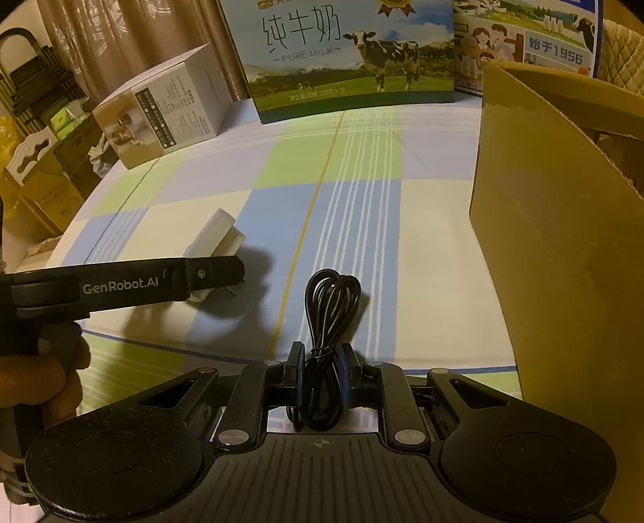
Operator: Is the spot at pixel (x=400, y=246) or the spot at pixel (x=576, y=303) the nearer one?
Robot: The spot at pixel (x=576, y=303) is closest.
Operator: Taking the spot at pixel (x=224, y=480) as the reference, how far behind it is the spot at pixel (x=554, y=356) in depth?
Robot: The gap is 2.2 inches.
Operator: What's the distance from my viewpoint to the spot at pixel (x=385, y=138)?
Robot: Maybe 11.8 inches.
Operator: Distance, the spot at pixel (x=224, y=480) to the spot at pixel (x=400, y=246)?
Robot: About 7.7 inches, straight-line.
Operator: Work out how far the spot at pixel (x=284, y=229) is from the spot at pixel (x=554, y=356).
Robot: About 8.3 inches.
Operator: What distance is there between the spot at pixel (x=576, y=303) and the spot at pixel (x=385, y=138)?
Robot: Just about 10.7 inches.
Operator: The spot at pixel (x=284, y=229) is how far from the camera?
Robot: Close to 9.7 inches.
